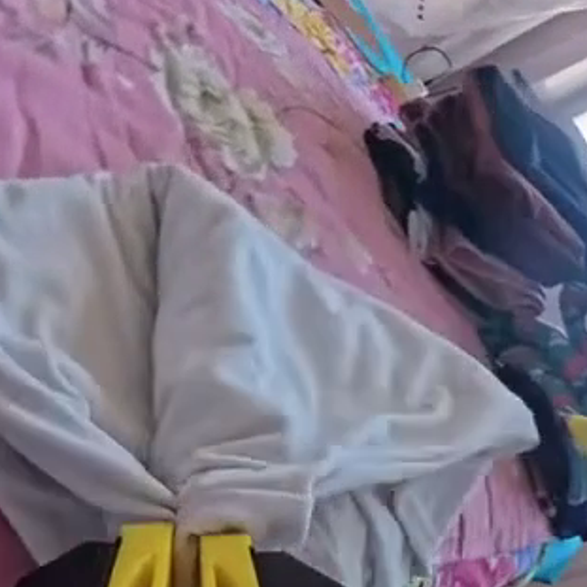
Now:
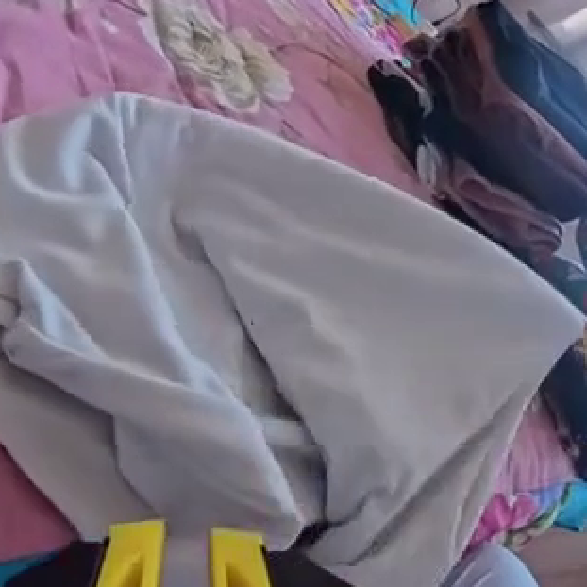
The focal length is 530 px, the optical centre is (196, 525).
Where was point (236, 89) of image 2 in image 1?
[244, 153]
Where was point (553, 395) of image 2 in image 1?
[536, 461]
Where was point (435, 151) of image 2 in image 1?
[427, 218]
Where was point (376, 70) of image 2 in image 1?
[372, 133]
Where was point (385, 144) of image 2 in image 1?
[380, 210]
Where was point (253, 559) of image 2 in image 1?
moved
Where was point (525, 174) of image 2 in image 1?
[512, 241]
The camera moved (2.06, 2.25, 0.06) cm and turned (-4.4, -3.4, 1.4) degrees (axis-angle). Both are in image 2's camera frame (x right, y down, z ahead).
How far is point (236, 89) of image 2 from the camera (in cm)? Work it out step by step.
Match in image 1: (244, 153)
Lens distortion: too large to triangulate
Depth ≈ 36.8 cm
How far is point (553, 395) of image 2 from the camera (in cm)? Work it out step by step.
Match in image 1: (536, 461)
Lens distortion: too large to triangulate
Depth ≈ 63.5 cm
